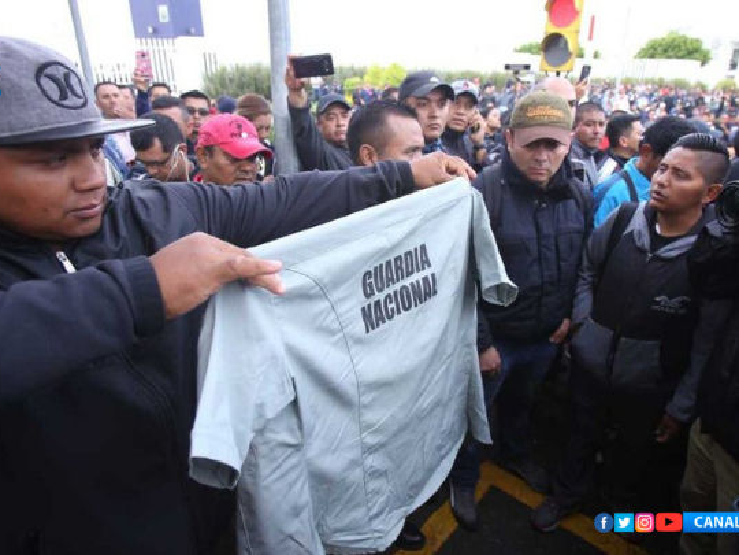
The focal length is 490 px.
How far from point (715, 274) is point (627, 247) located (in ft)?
1.75

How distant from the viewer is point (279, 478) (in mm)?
1361

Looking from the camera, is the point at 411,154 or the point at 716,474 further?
the point at 411,154

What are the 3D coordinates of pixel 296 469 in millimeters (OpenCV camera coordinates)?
(-206, 545, 1411)

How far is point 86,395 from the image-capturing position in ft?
3.98

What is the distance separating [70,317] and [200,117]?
22.1ft

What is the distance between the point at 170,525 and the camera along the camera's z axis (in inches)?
55.5

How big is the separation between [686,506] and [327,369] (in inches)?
77.8

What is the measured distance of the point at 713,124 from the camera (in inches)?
545

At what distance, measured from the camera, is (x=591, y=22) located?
11.2 meters

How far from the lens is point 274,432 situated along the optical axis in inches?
53.0

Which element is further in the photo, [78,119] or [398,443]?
[398,443]

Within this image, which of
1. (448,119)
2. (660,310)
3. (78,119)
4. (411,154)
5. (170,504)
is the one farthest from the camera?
(448,119)

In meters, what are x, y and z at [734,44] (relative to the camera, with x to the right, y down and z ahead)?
(22.79, -14.53, 29.46)

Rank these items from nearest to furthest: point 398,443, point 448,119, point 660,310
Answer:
point 398,443 < point 660,310 < point 448,119

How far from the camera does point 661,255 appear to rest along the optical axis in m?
2.30

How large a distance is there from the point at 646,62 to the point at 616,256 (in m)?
47.7

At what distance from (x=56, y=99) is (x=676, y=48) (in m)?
78.9

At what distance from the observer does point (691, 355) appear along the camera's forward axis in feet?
7.36

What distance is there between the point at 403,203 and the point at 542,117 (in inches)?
53.8

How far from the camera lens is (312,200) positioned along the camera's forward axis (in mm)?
1806

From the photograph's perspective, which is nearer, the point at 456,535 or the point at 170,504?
the point at 170,504

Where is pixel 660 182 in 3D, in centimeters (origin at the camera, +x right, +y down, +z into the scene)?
(147, -48, 240)
